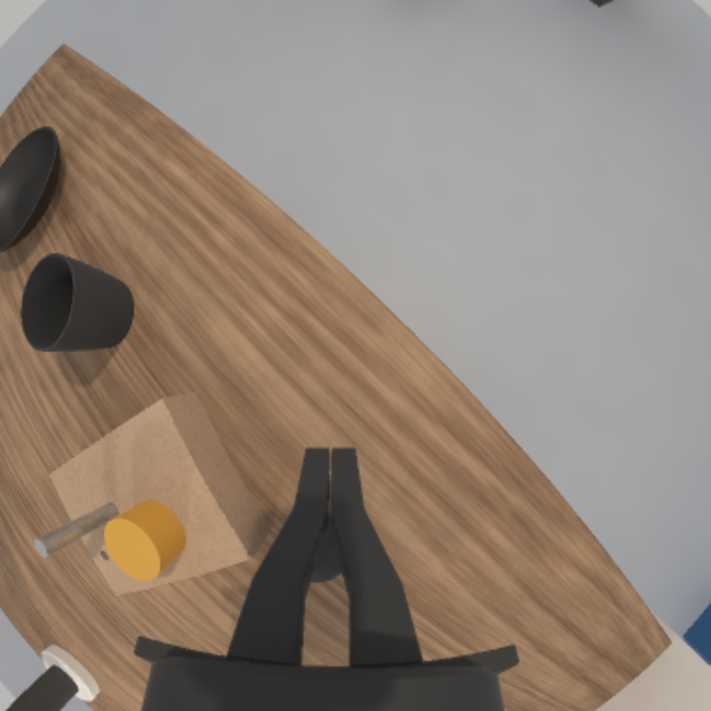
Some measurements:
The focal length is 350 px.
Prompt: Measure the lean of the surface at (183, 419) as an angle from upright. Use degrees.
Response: 1

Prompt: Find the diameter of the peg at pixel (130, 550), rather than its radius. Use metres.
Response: 0.038

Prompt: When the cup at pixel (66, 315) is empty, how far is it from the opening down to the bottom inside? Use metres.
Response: 0.055

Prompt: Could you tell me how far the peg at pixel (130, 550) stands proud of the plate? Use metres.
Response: 0.029

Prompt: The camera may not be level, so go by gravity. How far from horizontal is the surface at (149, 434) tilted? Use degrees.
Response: 0

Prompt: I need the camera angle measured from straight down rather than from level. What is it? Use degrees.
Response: 3

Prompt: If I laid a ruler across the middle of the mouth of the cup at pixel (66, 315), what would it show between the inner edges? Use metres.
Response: 0.057

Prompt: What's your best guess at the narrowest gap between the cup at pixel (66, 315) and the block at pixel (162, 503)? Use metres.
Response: 0.057

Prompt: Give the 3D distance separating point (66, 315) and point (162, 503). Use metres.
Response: 0.152

